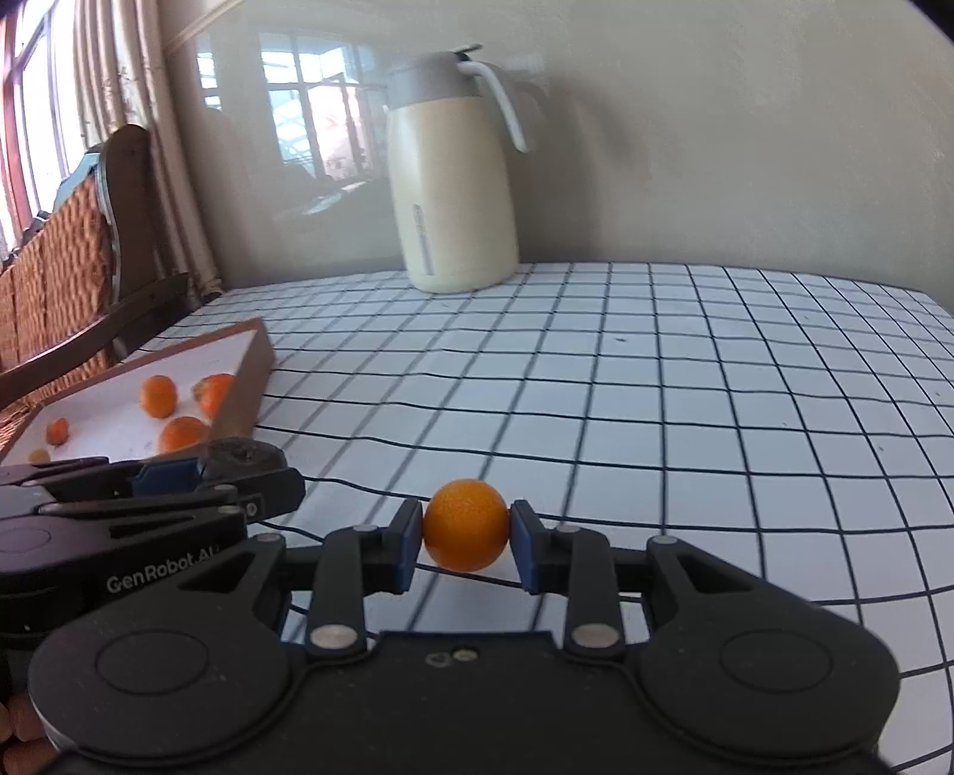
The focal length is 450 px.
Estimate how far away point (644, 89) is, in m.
0.40
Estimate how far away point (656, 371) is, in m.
0.29
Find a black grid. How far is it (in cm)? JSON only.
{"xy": [763, 418], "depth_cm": 22.8}
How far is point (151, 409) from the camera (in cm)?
33.2
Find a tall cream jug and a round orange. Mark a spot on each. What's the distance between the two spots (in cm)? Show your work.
Tall cream jug: pixel (445, 154), depth ≈ 40.2 cm
Round orange: pixel (465, 517), depth ≈ 13.2 cm
Gap in the image plane ≈ 29.0 cm
Depth gap = 40.2 − 13.2 = 27.0 cm
Distance = √(gap in the image plane² + depth gap²) = √(29.0² + 27.0²) = 39.6 cm
